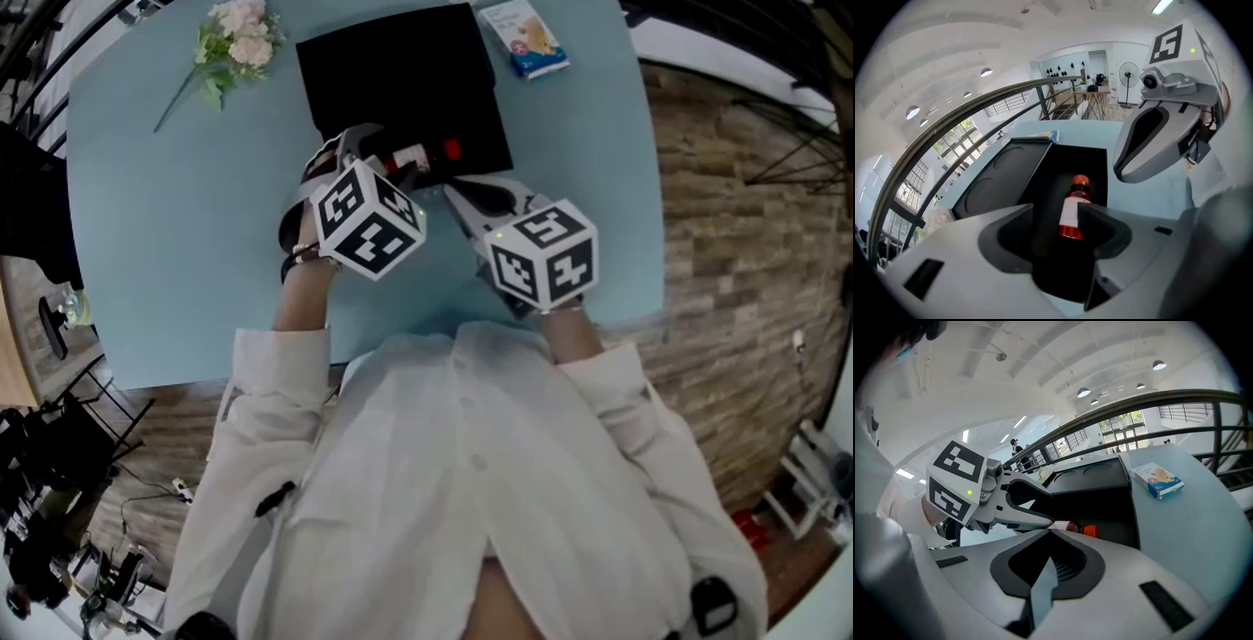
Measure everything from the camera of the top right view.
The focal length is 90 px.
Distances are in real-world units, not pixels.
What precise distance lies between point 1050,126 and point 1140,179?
1.392 ft

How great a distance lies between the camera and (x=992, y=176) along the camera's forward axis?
0.568 feet

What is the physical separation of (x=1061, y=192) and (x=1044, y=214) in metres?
0.061

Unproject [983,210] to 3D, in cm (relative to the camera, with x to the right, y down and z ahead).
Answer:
(-11.6, 8.3, 12.2)

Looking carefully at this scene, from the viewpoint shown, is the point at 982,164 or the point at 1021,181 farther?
the point at 982,164

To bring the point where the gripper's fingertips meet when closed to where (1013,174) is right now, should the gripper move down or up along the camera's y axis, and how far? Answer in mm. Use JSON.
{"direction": "up", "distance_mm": 26}

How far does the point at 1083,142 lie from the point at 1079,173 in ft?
0.409

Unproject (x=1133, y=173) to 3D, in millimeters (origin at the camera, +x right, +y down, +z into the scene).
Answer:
(75, 12, 74)

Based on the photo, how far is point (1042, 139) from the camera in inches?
8.65

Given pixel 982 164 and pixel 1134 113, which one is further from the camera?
pixel 982 164

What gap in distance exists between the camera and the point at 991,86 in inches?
136.57

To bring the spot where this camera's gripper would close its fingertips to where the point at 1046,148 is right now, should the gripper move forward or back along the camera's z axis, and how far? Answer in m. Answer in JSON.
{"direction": "forward", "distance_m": 0.095}

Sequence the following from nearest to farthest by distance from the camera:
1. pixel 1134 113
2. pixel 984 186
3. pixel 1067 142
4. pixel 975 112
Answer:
pixel 1134 113 → pixel 984 186 → pixel 1067 142 → pixel 975 112

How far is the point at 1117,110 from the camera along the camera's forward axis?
8.473 feet

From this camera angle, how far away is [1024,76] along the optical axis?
374.9 centimetres

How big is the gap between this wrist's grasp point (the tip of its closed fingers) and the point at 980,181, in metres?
0.176

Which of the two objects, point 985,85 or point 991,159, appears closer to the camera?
point 991,159

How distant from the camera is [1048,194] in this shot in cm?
20.5

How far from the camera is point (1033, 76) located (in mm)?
4030

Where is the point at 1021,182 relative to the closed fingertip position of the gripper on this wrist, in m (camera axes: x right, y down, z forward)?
(-0.064, -0.016, 0.043)

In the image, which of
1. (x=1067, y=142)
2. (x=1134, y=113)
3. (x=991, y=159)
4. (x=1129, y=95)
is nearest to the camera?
(x=1134, y=113)

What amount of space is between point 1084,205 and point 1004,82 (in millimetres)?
5842

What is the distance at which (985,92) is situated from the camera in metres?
3.576

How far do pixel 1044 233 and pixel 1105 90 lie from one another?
6.173 feet

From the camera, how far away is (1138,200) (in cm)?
14.5

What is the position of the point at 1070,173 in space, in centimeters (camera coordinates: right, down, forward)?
(4.1, 3.4, 23.7)

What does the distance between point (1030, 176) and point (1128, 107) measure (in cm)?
412.0
